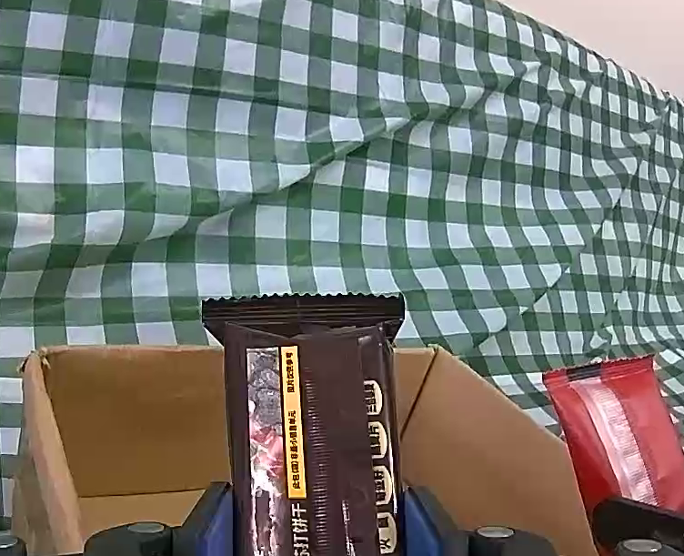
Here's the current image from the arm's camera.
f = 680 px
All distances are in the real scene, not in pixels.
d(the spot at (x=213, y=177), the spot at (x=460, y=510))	36.1 cm
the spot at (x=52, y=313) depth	54.4 cm
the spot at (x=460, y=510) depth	44.0 cm
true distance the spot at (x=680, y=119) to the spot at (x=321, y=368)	126.9 cm
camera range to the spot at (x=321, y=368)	13.7 cm
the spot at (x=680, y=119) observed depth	117.0 cm
